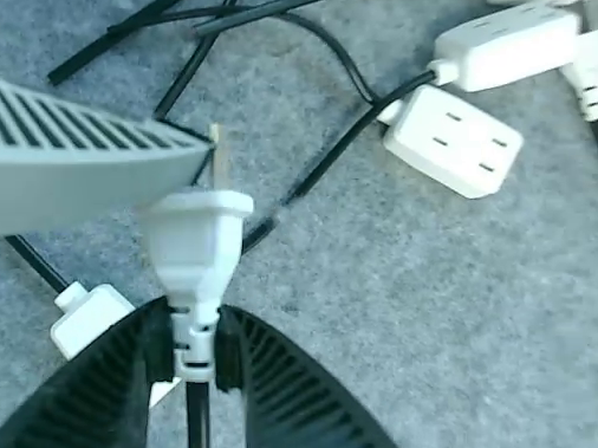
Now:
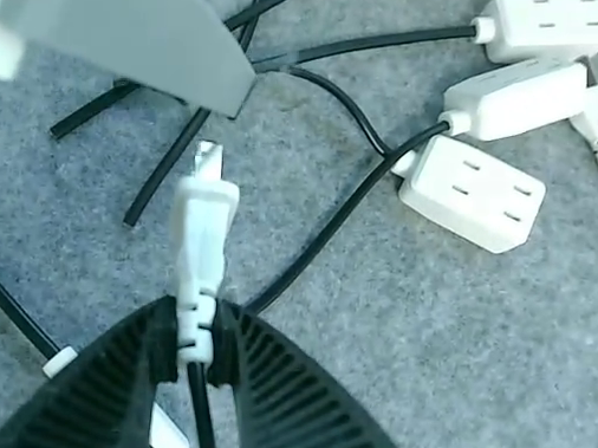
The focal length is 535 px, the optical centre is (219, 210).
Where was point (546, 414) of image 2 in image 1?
[498, 341]
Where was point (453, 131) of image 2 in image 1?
[439, 81]
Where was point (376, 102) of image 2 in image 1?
[368, 46]
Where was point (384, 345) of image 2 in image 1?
[359, 281]
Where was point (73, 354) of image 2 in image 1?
[80, 289]
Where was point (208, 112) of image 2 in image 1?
[202, 58]
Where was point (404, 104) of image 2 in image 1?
[396, 49]
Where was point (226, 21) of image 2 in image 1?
out of view
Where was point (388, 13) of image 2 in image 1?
out of view
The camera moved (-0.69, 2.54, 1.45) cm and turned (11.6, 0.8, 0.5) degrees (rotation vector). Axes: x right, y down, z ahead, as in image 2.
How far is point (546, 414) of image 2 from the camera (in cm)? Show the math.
Same point in image 1: (498, 341)
Lens distortion: small
Without the rotation = (498, 341) rotated by (-11.6, -0.8, -0.5) degrees = (510, 459)
Shift in y = 459 - 414 = 45 px
Pixels from centre = 459 - 210 = 249 px
Depth = (focal length * move down - pixels from centre * move ahead) / shift = (535 * 2.54 - 249 * 1.45) / 45 = (1358.9 - 361.05) / 45 = 997.85 / 45 = 22.2 cm
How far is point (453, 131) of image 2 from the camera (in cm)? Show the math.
Same point in image 1: (439, 81)
Lens distortion: small
Without the rotation = (439, 81) rotated by (-11.6, -0.8, -0.5) degrees = (424, 190)
Shift in y = 190 - 131 = 59 px
Pixels from centre = 190 - 210 = -20 px
Depth = (focal length * move down - pixels from centre * move ahead) / shift = (535 * 2.54 - (-20) * 1.45) / 59 = (1358.9 - (-29)) / 59 = 1387.9 / 59 = 23.5 cm
